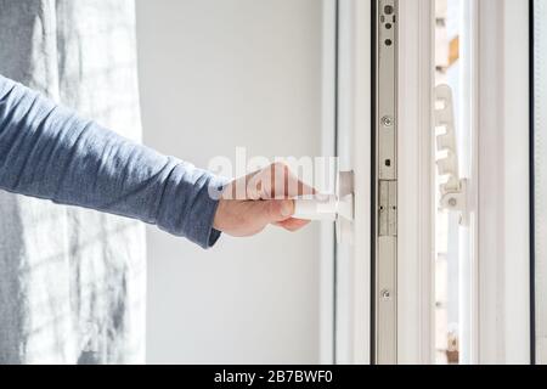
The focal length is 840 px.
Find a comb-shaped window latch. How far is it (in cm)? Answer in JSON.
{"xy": [449, 157], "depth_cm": 95.0}
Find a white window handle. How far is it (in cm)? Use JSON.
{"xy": [330, 202], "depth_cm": 89.6}
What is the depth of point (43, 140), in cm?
83.9
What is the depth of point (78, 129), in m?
0.845
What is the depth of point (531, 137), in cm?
92.6
